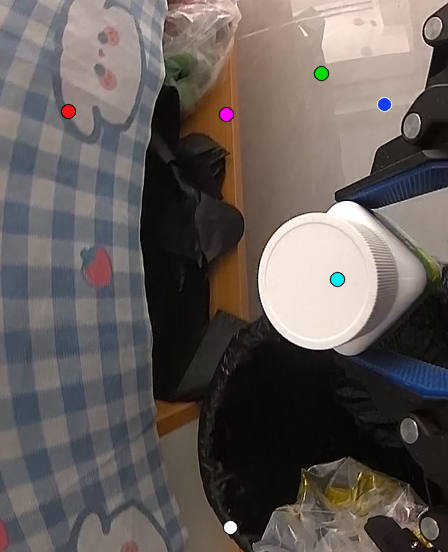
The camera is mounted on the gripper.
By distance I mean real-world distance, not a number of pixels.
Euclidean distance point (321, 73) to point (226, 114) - 23.7 cm
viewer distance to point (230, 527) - 23.0 cm
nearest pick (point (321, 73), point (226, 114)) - point (226, 114)
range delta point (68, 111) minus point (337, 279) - 7.9 cm
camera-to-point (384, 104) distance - 41.6 cm
